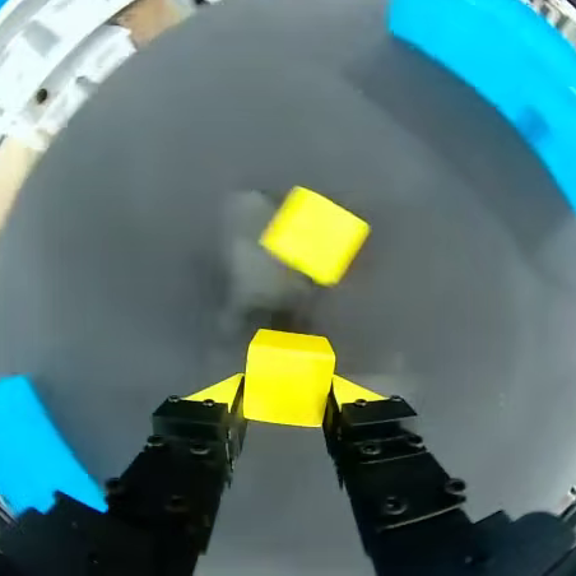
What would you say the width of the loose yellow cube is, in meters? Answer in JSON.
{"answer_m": 0.039}

